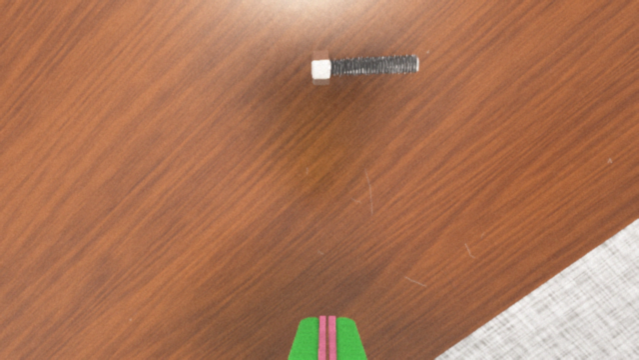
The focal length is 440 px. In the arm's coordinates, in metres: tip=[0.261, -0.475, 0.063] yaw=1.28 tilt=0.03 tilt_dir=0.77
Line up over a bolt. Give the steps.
Bolt: at (359, 66)
Where the gripper would land: (323, 245)
Gap right in the picture: about 0.012 m
Gap up in the picture: about 0.068 m
Picture right, in the arm's axes = (cos(yaw), sin(yaw)) = (cos(1.28), sin(1.28)) = (0.287, 0.958)
Picture up, in the arm's axes = (-sin(yaw), cos(yaw)) = (-0.958, 0.287)
Move = gap right * picture right + gap up * picture up = 0.012 * (0.287, 0.958) + 0.068 * (-0.958, 0.287) = (-0.062, 0.031) m
Target = tip + move = (0.261, -0.475) + (-0.062, 0.031) = (0.199, -0.444) m
Distance to move = sqrt((-0.062)^2 + 0.031^2) = 0.069 m
Lined up before the move (within 0.02 m)? 0.069 >= 0.02, so no
